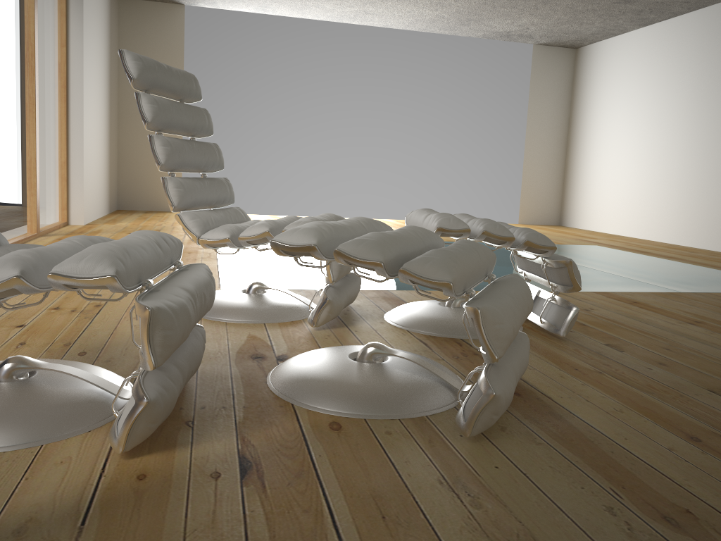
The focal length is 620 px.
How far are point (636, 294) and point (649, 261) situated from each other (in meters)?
1.80

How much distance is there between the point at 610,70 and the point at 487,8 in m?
2.09

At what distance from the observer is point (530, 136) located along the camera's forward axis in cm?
864

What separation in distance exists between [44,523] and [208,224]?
4.87 ft

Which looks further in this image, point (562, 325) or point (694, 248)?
point (694, 248)

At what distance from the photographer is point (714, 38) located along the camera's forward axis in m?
6.27

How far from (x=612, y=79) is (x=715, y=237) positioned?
8.61 feet

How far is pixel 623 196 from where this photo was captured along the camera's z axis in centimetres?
758

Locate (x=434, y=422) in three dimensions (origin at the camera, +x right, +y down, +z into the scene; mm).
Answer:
(173, 396, 1450)

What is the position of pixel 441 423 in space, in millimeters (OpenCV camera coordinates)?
(186, 398, 1444)

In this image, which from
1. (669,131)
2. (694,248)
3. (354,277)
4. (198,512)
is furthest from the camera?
(669,131)

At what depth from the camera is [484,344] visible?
51.5 inches

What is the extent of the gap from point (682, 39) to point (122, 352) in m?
6.87

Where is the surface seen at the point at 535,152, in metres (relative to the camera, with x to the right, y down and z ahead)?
(2.43, -1.38, 8.69)

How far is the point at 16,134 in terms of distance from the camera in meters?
4.00

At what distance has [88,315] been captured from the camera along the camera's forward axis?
2276 millimetres

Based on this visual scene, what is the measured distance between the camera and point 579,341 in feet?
7.46

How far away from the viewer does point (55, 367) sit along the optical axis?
1.43 m

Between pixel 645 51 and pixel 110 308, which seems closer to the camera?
pixel 110 308

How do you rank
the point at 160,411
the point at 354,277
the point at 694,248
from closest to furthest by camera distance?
1. the point at 160,411
2. the point at 354,277
3. the point at 694,248

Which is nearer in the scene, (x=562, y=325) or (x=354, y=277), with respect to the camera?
(x=562, y=325)

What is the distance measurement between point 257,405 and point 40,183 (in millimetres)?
3850

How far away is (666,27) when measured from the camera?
693 centimetres
